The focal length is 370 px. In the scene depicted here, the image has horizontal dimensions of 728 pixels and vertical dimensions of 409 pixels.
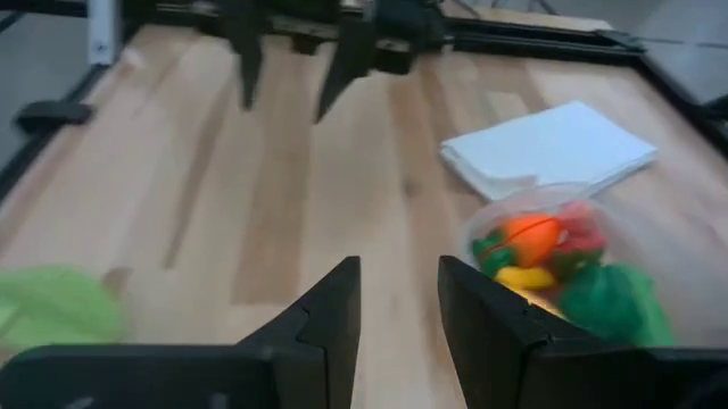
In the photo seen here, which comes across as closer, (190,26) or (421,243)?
(421,243)

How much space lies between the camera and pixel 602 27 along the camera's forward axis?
63.0 cm

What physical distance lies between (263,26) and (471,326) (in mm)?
265

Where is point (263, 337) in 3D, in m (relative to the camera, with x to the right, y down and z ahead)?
(-0.017, 0.021, 0.060)

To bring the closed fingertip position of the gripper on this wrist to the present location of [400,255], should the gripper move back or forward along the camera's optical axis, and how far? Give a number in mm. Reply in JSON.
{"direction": "forward", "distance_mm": 183}

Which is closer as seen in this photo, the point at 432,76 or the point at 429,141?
the point at 429,141

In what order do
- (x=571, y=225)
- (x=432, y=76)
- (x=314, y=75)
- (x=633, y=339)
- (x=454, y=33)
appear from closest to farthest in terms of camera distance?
(x=633, y=339) < (x=571, y=225) < (x=314, y=75) < (x=432, y=76) < (x=454, y=33)

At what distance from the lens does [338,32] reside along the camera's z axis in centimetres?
27.4

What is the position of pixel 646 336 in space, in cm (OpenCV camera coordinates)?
(17.8, 8.1, 23.0)

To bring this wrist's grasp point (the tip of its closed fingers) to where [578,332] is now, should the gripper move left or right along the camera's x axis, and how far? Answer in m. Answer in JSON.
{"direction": "right", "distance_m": 0.026}

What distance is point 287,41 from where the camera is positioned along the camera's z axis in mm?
492

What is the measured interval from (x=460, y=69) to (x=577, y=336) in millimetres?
498

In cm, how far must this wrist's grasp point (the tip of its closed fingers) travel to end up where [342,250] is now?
18.2

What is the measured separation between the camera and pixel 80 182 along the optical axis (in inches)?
11.90

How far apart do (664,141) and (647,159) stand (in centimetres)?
7.5

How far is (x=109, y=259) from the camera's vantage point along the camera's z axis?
26.0cm

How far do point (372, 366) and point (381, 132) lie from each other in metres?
0.241

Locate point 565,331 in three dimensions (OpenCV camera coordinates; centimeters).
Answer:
(3.5, 2.1, 6.3)

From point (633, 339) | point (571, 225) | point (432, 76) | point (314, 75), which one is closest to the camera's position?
point (633, 339)

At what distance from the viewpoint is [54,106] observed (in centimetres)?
34.7

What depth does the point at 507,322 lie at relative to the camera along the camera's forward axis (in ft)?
0.217

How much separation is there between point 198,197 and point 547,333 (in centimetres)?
29.8

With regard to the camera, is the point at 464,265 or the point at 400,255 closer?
the point at 464,265

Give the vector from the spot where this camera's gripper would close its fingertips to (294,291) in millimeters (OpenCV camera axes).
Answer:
(-60, 40, 152)

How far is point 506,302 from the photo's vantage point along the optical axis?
7.5cm

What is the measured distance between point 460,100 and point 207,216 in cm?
32.1

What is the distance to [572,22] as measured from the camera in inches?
25.13
